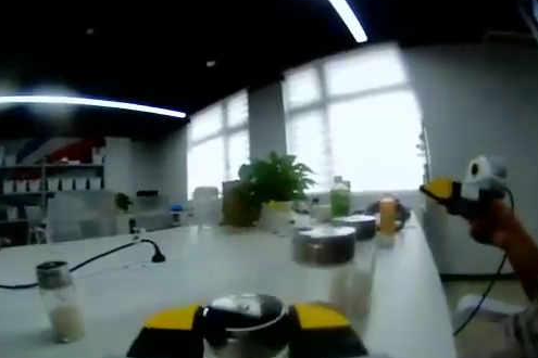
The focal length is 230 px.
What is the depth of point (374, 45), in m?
1.883
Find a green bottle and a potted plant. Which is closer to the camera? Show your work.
Green bottle: pixel (339, 192), depth ~ 69.1 cm
Potted plant: pixel (276, 181), depth ~ 102.0 cm
Compare the depths: 69.1 < 102.0
Answer: green bottle
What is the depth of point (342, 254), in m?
0.158
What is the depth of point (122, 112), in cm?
406.4
